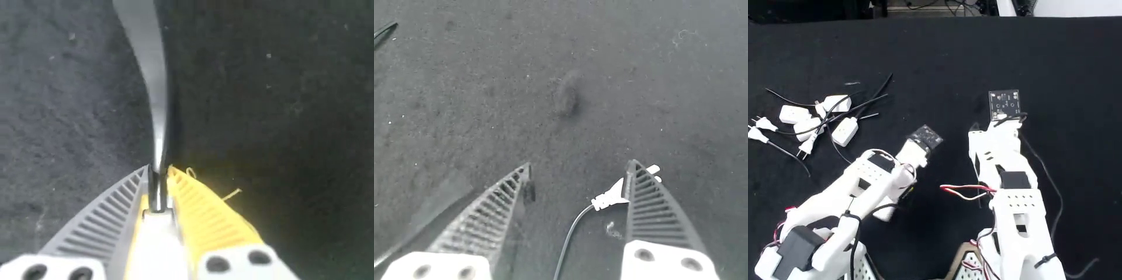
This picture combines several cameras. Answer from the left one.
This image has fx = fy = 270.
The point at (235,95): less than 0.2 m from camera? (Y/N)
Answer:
Y
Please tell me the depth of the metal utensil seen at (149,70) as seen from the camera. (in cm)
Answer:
10.8 cm
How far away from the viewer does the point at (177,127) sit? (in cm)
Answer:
11.5 cm
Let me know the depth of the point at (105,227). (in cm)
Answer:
8.8 cm
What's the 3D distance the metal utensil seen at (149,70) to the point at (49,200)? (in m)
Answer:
0.078 m
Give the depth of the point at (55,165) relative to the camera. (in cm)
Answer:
12.2 cm
